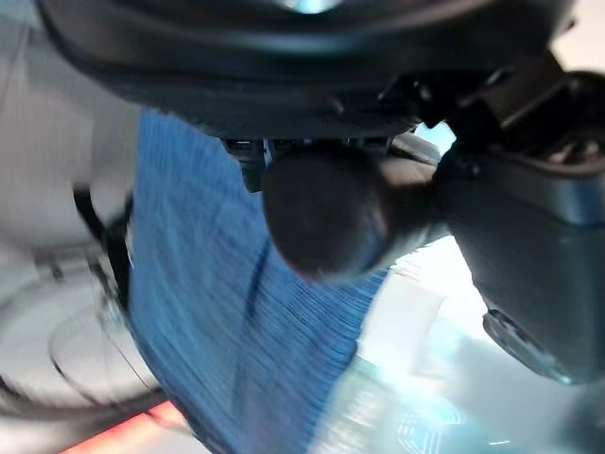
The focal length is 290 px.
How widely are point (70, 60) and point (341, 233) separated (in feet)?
0.191

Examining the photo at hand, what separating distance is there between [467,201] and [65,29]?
79 millimetres

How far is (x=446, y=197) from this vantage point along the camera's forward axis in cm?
7.1

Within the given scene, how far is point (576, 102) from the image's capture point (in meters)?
0.049

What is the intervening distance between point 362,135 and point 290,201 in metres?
0.024

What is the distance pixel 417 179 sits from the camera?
0.075 m

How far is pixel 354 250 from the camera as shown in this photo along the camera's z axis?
0.214 feet

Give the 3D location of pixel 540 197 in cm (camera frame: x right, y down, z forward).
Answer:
(3.9, -0.7, 5.0)

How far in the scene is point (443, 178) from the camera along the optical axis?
69 millimetres

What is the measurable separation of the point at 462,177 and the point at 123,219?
29.50 inches

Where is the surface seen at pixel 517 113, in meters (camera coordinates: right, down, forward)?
(0.038, -0.023, 0.054)

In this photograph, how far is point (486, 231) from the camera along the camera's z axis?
0.065 meters

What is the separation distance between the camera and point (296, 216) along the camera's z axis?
0.237ft

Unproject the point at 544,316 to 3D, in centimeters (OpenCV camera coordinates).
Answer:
(5.2, 1.8, 6.5)

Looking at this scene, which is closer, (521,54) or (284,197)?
(521,54)

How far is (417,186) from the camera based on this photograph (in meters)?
0.074

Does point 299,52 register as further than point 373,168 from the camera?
No

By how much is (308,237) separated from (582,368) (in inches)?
2.78

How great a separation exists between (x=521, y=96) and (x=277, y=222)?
5.8 cm

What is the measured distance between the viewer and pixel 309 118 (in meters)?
0.061

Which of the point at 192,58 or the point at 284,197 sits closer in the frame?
the point at 192,58
